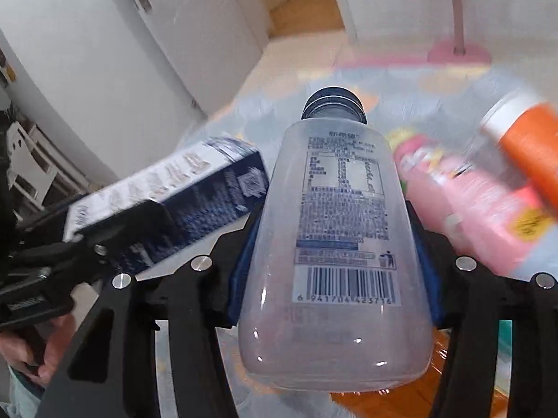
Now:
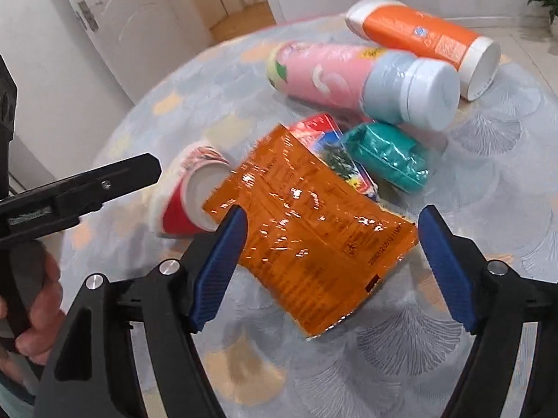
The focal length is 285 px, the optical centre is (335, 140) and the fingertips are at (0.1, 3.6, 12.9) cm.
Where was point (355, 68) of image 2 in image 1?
[507, 242]
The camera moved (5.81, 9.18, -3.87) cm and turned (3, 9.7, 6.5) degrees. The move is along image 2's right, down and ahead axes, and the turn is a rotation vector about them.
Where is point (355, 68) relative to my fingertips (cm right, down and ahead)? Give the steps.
In image 1: (507, 242)
Lens distortion: too large to triangulate
Depth ≈ 16.4 cm
Right of the camera ≈ 1.2 cm
Down from the camera ≈ -4.3 cm
Offset = (right, down, depth) - fingertips = (1.2, -4.3, 16.4) - (0.1, 3.6, 12.9) = (1.1, -7.9, 3.5) cm
Between the fingers? no
